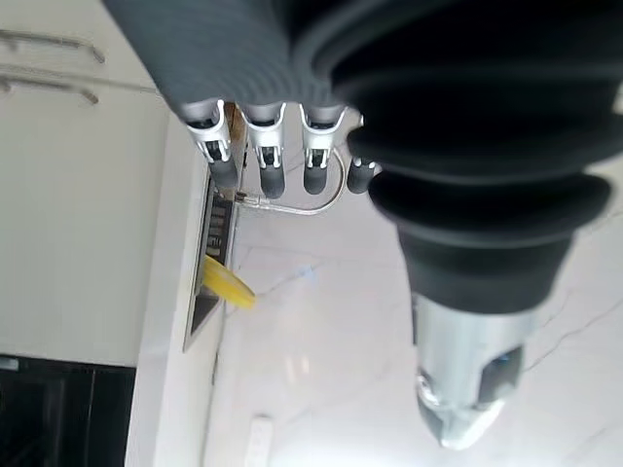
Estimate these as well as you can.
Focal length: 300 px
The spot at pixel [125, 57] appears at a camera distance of 0.410 m.
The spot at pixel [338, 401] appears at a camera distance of 1.008 m.
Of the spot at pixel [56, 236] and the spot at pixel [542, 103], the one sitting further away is the spot at pixel [56, 236].
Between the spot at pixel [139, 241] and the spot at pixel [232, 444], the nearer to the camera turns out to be the spot at pixel [139, 241].
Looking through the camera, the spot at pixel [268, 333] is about 0.964 m away.
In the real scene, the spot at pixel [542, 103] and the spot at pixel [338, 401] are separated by 1.096 m, point to point.
